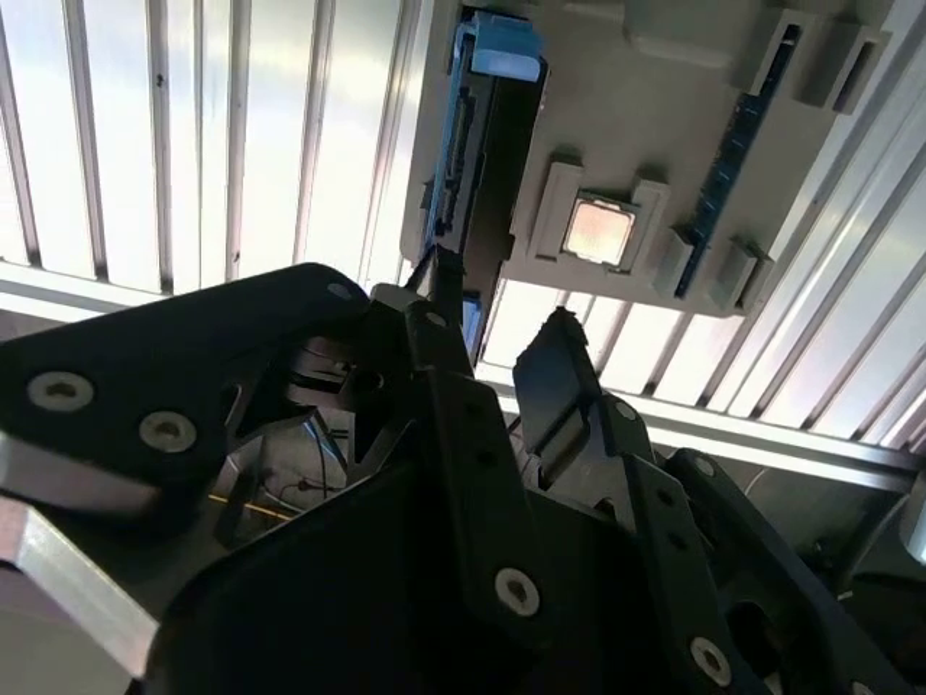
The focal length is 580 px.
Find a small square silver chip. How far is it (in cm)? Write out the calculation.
Position in the image: (596, 232)
Edge pixels: (588, 261), (607, 204)
Span in pixels = √((607 − 588)² + (261 − 204)²) = 60 px
Real span ≈ 3.2 cm
Distance = focal length × real span ÷ span in pixels = 580 × 3.2 ÷ 60 = 30.9 cm
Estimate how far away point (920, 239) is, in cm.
32.8
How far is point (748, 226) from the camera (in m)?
0.318
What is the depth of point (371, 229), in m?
0.334
